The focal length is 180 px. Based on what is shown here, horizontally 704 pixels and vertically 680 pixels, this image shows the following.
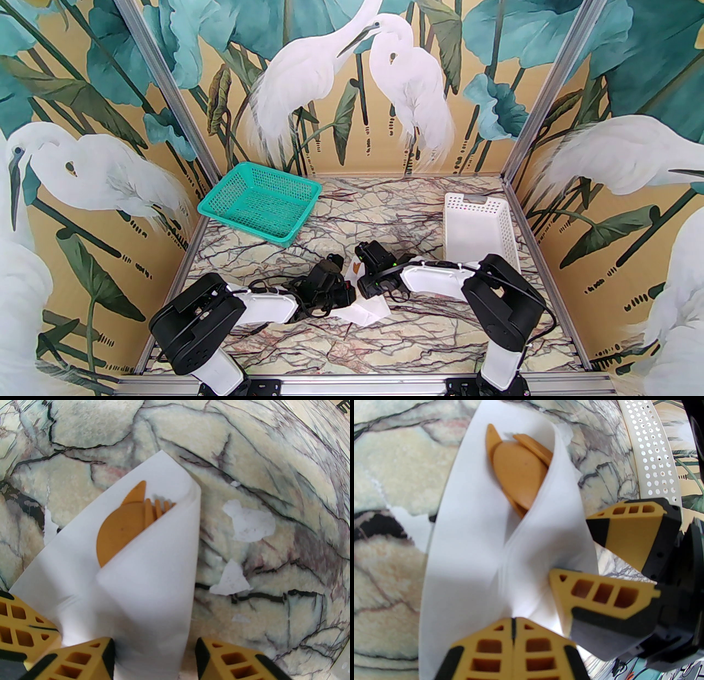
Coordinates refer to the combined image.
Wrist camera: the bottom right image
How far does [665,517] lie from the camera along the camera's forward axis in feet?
0.261

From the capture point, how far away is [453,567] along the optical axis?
7.7cm

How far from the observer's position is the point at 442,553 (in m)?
0.074

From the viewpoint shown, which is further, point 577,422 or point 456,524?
point 577,422

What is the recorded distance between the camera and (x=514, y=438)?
0.086m

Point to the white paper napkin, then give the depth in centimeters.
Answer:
[469, 553], 8.2 centimeters

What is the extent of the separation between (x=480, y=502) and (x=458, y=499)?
1.1cm

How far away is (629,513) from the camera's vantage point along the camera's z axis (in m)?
0.104

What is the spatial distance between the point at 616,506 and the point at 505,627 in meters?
0.108

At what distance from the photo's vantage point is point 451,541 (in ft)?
0.252

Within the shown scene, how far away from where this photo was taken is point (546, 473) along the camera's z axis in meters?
0.085

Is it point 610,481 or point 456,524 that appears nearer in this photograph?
point 456,524

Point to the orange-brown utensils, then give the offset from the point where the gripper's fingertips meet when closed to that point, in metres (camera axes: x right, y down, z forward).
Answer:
(518, 473), offset (0.007, -0.073, -0.012)

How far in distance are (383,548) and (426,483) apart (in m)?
0.033

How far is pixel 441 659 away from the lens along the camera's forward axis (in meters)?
0.070

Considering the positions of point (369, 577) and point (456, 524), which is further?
point (456, 524)

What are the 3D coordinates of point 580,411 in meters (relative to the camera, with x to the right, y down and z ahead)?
(0.069, -0.126, 0.145)

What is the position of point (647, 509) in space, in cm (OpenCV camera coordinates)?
(9.2, -1.7, 9.8)

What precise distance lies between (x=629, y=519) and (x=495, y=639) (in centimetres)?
10.4
